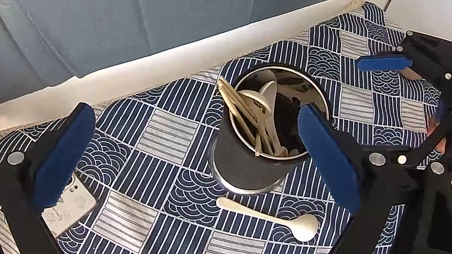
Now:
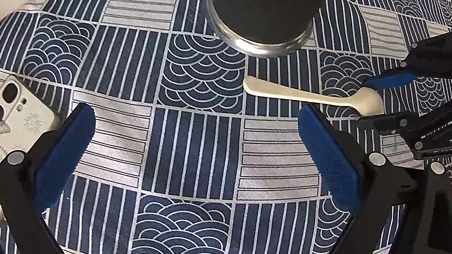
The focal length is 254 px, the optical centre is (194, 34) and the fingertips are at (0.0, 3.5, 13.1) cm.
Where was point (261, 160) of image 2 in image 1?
out of view
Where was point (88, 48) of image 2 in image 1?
[125, 164]
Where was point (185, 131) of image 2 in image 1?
[175, 230]
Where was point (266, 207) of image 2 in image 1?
out of view
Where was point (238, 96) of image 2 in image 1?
[214, 216]
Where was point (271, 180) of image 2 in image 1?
out of view
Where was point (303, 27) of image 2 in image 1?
[275, 179]
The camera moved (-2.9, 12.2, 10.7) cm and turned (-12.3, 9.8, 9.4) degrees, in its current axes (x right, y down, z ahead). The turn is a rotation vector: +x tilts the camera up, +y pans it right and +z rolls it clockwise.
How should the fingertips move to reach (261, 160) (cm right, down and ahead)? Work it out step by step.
Same point in image 1: out of view, so can't triangulate
Depth ≈ 18.5 cm
Right of the camera ≈ 5.4 cm
Down from the camera ≈ 10.4 cm
From the fingertips = (right, down, depth) − fingertips = (5.4, 10.4, 18.5) − (0.0, 3.5, 13.1) = (5.4, 6.9, 5.4) cm
Between the fingers? no
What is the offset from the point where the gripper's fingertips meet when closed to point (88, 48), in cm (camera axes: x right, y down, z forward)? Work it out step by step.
Same point in image 1: (125, 164)
Lens distortion: too large to triangulate
Depth ≈ 23.0 cm
Right of the camera ≈ -10.3 cm
Down from the camera ≈ 1.4 cm
From the fingertips = (right, down, depth) − fingertips = (-10.3, 1.4, 23.0) − (0.0, 3.5, 13.1) = (-10.3, -2.1, 9.9) cm
Between the fingers? no
